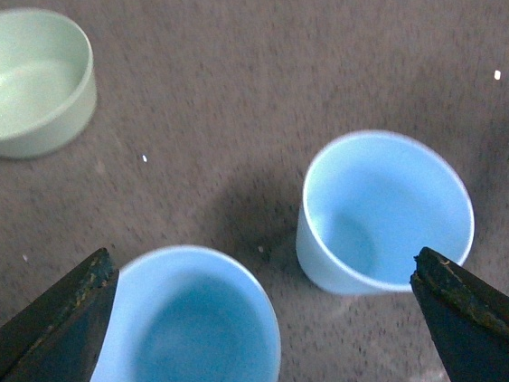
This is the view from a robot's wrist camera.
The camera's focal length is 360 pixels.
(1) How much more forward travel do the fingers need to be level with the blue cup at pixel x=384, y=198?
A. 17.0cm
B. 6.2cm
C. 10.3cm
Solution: C
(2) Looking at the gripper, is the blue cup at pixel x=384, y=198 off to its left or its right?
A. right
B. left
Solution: A
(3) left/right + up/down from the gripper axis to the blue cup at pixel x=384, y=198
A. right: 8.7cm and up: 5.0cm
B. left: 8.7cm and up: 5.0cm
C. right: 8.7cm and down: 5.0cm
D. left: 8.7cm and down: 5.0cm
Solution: C
